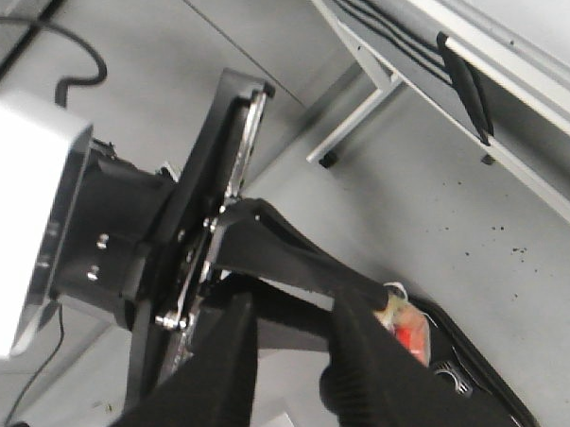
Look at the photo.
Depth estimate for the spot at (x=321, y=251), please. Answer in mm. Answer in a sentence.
Seen from the camera, the spot at (x=321, y=251) lies at a depth of 204 mm.

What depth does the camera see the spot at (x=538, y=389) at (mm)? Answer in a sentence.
The picture puts the spot at (x=538, y=389) at a depth of 963 mm.

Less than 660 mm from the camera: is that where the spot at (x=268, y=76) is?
no

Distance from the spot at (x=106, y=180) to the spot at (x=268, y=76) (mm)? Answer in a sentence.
As the crow flies, the spot at (x=268, y=76) to the spot at (x=106, y=180) is 1006 mm.

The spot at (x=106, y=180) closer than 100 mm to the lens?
no

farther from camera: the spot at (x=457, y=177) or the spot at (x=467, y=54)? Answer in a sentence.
Of the spot at (x=457, y=177) and the spot at (x=467, y=54), the more distant from the viewpoint is the spot at (x=457, y=177).

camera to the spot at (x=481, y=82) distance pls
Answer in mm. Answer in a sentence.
The distance between the camera and the spot at (x=481, y=82) comes out to 539 mm.

